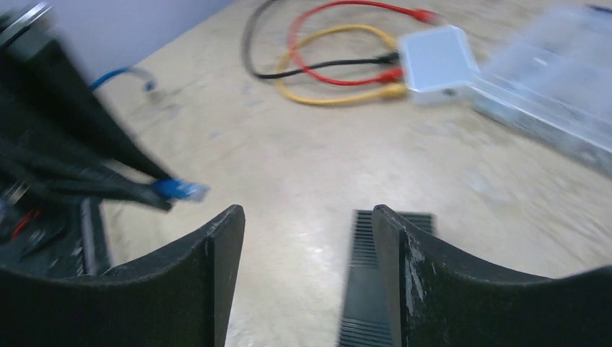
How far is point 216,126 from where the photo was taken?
0.442 meters

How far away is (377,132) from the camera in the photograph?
352 millimetres

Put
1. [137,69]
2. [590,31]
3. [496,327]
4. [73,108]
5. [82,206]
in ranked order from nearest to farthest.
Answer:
[496,327], [73,108], [590,31], [82,206], [137,69]

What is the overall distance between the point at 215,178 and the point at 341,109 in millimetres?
177

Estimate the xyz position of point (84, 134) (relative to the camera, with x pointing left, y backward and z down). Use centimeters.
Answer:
(14.4, -19.6, -2.7)

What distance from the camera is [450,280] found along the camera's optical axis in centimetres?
8.8

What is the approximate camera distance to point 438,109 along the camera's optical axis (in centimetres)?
34.4

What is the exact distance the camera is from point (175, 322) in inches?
3.76

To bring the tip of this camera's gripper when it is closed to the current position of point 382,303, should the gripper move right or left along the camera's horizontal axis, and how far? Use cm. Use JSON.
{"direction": "right", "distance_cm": 5.3}

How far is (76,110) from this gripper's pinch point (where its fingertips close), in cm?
15.0

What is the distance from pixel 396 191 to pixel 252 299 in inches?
6.67

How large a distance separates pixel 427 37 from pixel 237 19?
39.0 centimetres

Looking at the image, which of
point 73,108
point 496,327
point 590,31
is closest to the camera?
point 496,327

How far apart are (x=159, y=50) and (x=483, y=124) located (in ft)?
2.024

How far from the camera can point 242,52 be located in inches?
20.96

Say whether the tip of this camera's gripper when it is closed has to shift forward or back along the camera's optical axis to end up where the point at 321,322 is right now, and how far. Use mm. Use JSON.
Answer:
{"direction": "forward", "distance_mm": 111}

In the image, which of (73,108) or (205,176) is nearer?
(73,108)

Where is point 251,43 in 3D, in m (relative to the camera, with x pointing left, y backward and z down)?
(0.104, -0.539, -0.231)

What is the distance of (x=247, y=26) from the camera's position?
0.579m

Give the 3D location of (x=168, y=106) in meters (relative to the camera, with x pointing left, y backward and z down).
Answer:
(0.234, -0.508, -0.116)

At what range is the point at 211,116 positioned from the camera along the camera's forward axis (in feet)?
1.504

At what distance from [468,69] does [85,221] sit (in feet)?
1.665

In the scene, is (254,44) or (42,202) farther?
(254,44)

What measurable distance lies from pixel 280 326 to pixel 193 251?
0.623 feet

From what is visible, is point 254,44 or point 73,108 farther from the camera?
point 254,44

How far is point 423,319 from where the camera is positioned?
106 mm

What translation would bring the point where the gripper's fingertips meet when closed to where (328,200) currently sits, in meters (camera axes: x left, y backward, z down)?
(-0.019, -0.173, -0.003)
